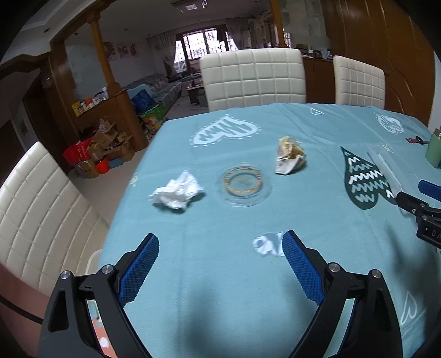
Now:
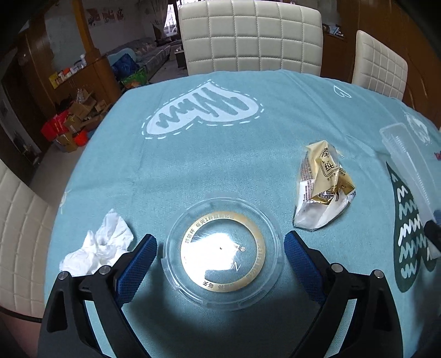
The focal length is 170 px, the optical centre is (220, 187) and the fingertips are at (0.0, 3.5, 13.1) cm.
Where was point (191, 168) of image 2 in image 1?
[224, 156]
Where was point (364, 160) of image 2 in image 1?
[322, 146]
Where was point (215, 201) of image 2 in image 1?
[237, 167]
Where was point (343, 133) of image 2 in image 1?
[309, 135]
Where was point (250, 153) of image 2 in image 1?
[254, 148]
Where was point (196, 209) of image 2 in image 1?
[229, 171]
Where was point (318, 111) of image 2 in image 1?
[294, 126]
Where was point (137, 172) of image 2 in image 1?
[194, 160]
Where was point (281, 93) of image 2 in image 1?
[272, 119]
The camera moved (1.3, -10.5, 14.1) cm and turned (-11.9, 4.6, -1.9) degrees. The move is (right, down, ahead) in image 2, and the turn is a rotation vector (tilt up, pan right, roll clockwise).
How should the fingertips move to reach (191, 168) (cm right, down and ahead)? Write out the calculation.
In image 1: (224, 156)
Lens distortion: small
Without the rotation = (224, 156) rotated by (11.9, -4.6, 1.9) degrees = (212, 117)
Disparity in y = 117 - 168 = -51 px
Pixels from centre = 117 - 187 = -70 px
Depth = (focal length · move down - pixels from centre · move ahead) / disparity = (170 · (-10.5) - (-70) · 14.1) / (-51) = (-1785 - (-987)) / (-51) = -798 / (-51) = 15.6 cm
Right of the camera = (x - centre x) · depth / focal length = (191 - 220) · 15.6 / 170 = -2.7 cm
Down from the camera = (y - centre y) · depth / focal length = (168 - 187) · 15.6 / 170 = -1.7 cm
From the fingertips = (right, down, depth) - fingertips = (-2.7, -1.7, 15.6) - (0.0, 3.5, 13.1) = (-2.7, -5.2, 2.5) cm
Between the fingers? no
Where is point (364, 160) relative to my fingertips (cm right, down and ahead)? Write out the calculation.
In image 1: (322, 146)
Lens distortion: too large to triangulate
Depth by eye ≈ 14.9 cm
Right of the camera ≈ 17.6 cm
Down from the camera ≈ -3.3 cm
From the fingertips = (right, down, depth) - fingertips = (17.6, -3.3, 14.9) - (0.0, 3.5, 13.1) = (17.6, -6.8, 1.8) cm
Between the fingers? no
